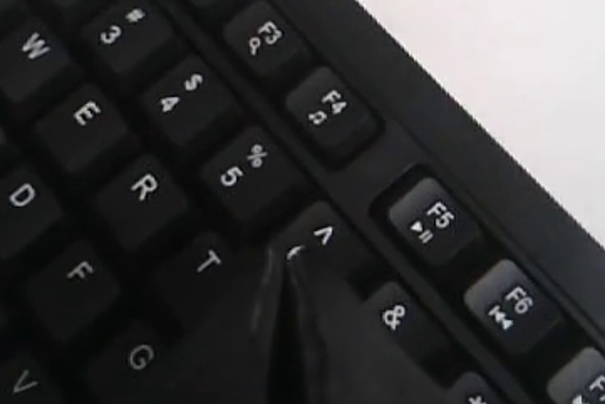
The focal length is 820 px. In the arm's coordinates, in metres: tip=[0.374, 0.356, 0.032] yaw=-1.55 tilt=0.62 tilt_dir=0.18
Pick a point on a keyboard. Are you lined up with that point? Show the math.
Keyboard: pixel (51, 77)
Going straight down, the gripper lands at: (293, 348)
Offset right in the picture ≈ -0.049 m
Offset up in the picture ≈ 0.051 m
Picture right, in the arm's axes = (cos(yaw), sin(yaw)) = (cos(-1.55), sin(-1.55)) = (0.021, -1.000)
Picture up, in the arm's axes = (-sin(yaw), cos(yaw)) = (1.000, 0.021)
Move = offset right · picture right + offset up · picture up = -0.049 · (0.021, -1.000) + 0.051 · (1.000, 0.021) = (0.050, 0.050) m
Target = tip + move = (0.374, 0.356) + (0.050, 0.050) = (0.424, 0.406) m
Length of the move = √(0.050² + 0.050²) = 0.071 m
Lined up (within 0.02 m)? 0.071 ≥ 0.02, so no
